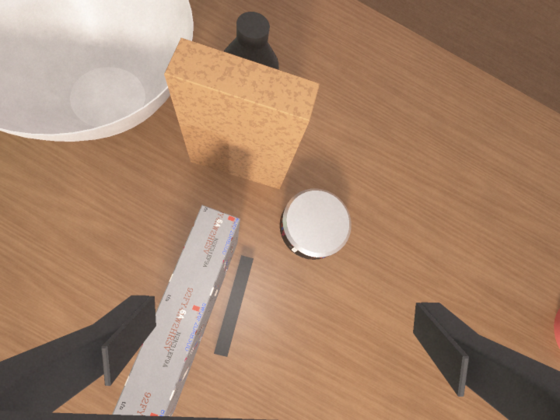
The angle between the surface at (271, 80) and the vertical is 90 degrees.
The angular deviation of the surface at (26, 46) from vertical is 36 degrees.
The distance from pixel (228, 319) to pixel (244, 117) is 22.3 cm.
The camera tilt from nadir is 18 degrees.
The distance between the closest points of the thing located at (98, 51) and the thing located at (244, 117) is 0.8 cm.
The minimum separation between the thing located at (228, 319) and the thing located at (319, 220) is 4.3 cm.
